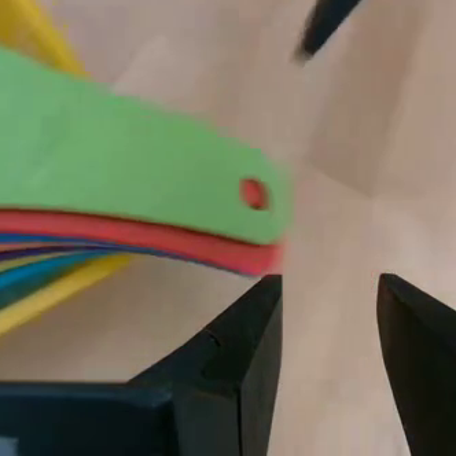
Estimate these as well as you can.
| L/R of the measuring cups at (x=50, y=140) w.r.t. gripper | Left |
